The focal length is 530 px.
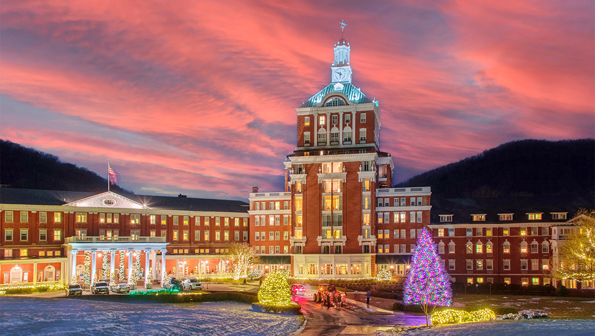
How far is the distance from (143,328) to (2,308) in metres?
13.8

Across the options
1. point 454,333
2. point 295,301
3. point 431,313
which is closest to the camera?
point 454,333

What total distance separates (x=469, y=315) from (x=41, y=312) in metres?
35.5

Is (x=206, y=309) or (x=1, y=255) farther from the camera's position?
(x=1, y=255)

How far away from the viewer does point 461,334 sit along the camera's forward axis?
36.8 m

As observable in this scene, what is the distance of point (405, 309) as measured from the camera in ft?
183

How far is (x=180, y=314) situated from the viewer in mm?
48781

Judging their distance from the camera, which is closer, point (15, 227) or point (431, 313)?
point (431, 313)

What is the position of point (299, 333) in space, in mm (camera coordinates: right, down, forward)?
(143, 13243, 42906)

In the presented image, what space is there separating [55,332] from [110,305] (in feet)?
50.4

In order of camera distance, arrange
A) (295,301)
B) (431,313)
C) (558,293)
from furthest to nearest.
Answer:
(558,293) → (295,301) → (431,313)

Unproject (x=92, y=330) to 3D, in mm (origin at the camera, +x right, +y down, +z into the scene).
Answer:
(-14907, 11833, 38938)

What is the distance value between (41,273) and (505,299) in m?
65.9

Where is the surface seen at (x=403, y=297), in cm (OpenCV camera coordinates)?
(1304, 1593, 6606)

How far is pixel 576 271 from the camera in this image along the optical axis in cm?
6850

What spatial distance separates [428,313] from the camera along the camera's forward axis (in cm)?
5059

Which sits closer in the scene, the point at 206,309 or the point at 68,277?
the point at 206,309

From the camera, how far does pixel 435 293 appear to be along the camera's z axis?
49719 mm

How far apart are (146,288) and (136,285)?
4.29m

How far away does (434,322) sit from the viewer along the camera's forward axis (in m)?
44.6

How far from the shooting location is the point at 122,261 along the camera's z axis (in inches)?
3140

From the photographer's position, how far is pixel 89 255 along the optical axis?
74812 millimetres

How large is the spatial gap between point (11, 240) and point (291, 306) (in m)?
49.6
